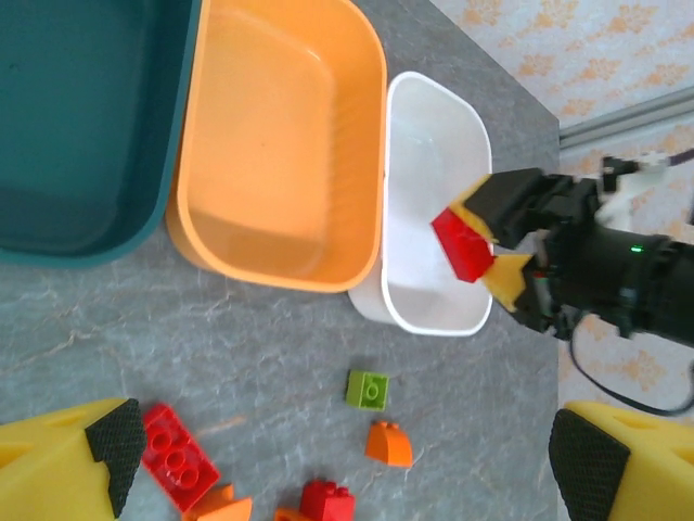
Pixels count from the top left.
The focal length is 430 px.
**To crop this photo so the green lego at (367, 388) is cut out but the red lego at (179, 466) stays in, which side should be trimmed: left or right?**
Right

**Approaching the red lego at (179, 466) to sweep it over to the green lego at (367, 388): come at it from the left or right, in camera terms?**
Left

